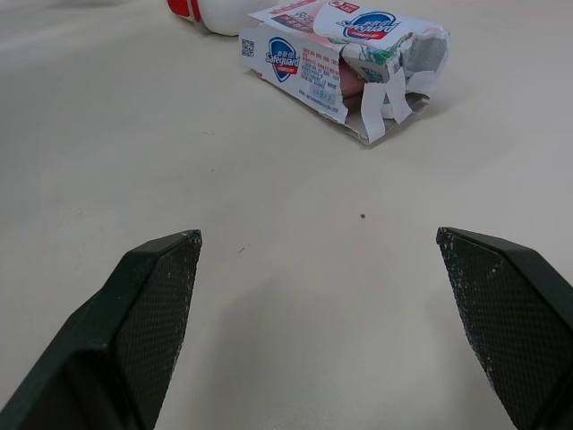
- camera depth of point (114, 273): 7.0 centimeters
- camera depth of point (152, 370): 6.8 centimeters
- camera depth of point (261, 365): 10.5 centimeters
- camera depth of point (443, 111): 19.7 centimeters
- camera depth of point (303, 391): 10.1 centimeters
